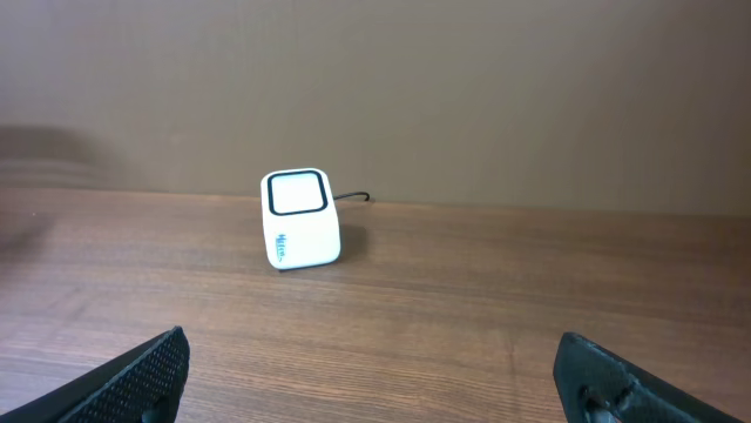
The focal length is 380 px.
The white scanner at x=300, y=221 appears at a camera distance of 46.3cm.
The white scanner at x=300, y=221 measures 8.8cm across.
